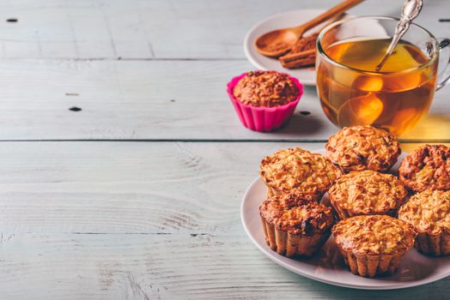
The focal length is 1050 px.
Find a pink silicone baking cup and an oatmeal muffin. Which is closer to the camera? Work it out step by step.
Pink silicone baking cup: at (264, 112), depth ≈ 98.8 cm
Oatmeal muffin: at (373, 243), depth ≈ 81.8 cm
Depths: 81.8 < 98.8
Answer: oatmeal muffin
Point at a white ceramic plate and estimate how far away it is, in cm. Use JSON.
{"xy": [276, 25], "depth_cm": 113.9}
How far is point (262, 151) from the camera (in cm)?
98.9
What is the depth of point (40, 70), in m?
1.10
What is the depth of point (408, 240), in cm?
82.2
